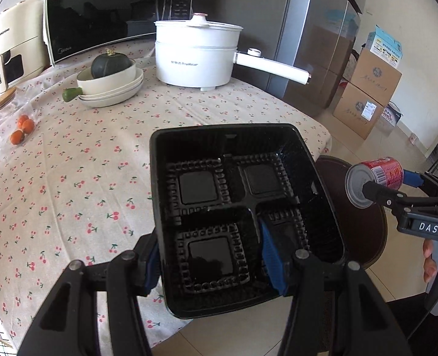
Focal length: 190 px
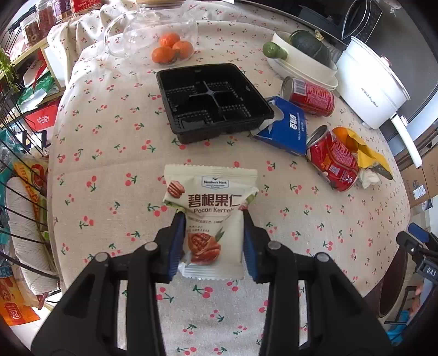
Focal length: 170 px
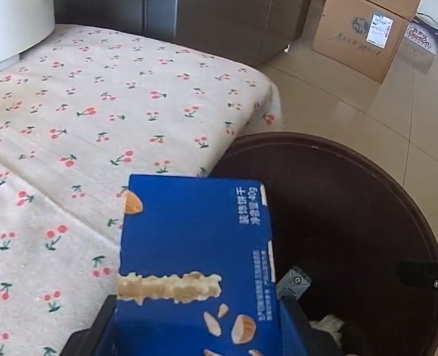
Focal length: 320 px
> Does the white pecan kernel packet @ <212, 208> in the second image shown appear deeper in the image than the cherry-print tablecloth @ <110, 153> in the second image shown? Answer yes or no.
No
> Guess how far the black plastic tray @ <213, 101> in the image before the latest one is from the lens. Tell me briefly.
Maybe 178 millimeters.
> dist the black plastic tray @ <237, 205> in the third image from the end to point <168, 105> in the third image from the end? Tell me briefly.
Approximately 331 millimeters.
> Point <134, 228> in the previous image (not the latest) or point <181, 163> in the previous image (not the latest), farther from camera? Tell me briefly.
Point <181, 163> in the previous image (not the latest) is farther.
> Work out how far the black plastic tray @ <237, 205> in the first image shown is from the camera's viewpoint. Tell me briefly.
111 millimeters.
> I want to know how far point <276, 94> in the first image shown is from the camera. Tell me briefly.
About 578 millimeters from the camera.
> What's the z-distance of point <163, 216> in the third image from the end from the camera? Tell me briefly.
Looks like 100 millimeters.
